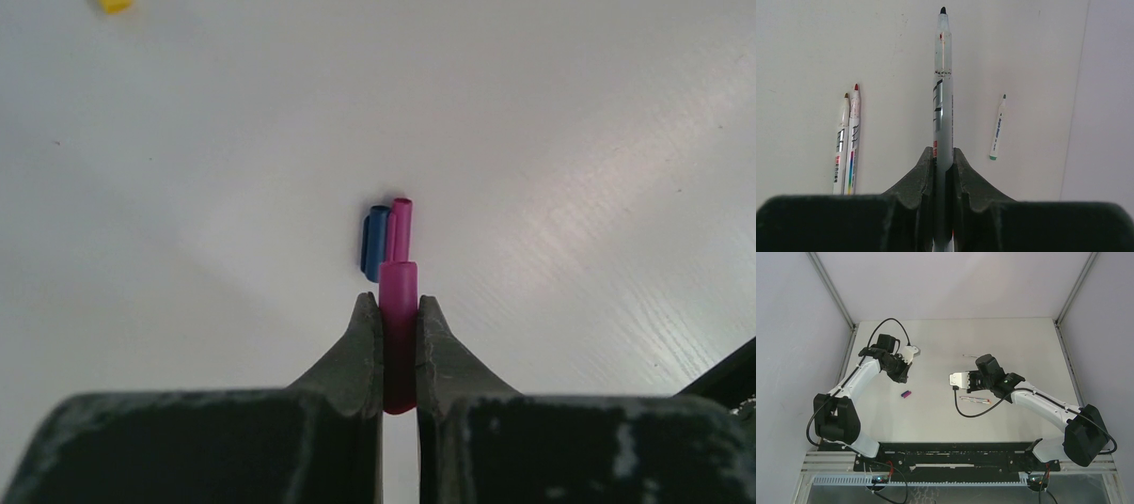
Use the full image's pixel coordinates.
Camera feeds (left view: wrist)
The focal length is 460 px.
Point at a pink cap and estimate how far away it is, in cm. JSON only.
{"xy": [400, 224], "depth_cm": 24.3}
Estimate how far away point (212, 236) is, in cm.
24.8
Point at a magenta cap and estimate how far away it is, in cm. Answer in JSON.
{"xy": [398, 282], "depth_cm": 12.6}
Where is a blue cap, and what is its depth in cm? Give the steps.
Pixel: (374, 243)
Edge pixels: (370, 279), (378, 205)
Size in the image = √((378 − 370)² + (279 − 205)²) = 74 px
Real size ≈ 4.2 cm
Distance from the camera = focal length × real size / size in the image = 460 × 4.2 / 74 = 26.1 cm
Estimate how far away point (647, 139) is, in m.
0.24
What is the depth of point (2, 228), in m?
0.24
